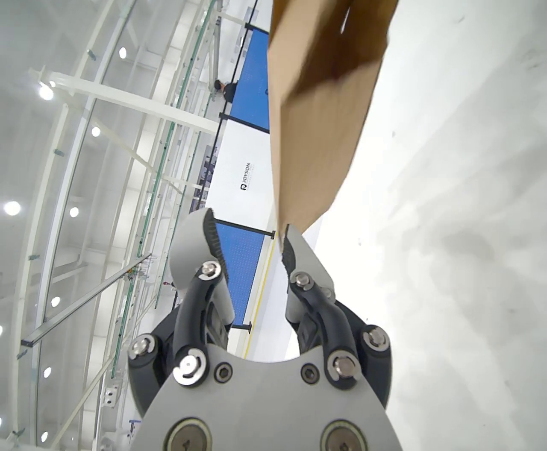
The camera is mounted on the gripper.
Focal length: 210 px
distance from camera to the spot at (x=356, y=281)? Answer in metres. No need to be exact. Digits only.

0.31

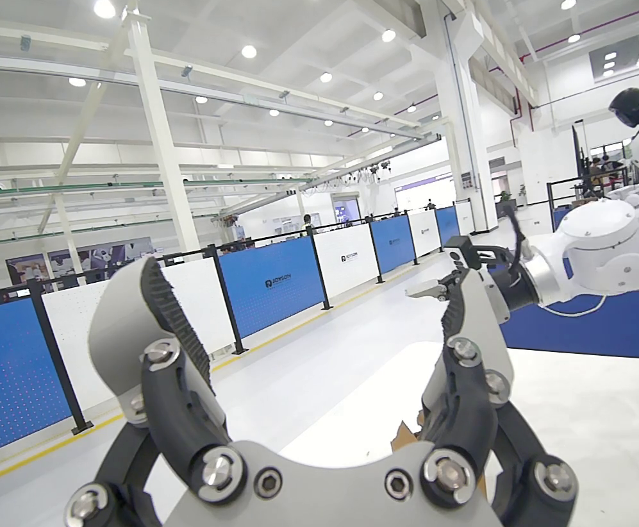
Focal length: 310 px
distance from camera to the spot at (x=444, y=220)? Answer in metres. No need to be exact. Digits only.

6.52

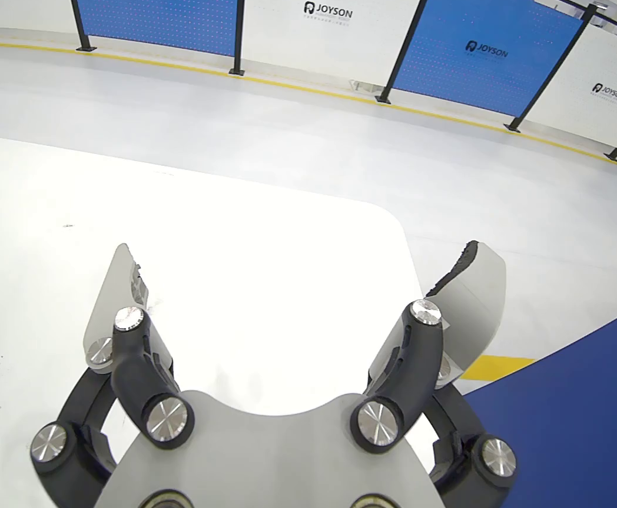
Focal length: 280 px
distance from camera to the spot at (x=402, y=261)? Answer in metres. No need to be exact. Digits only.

0.37

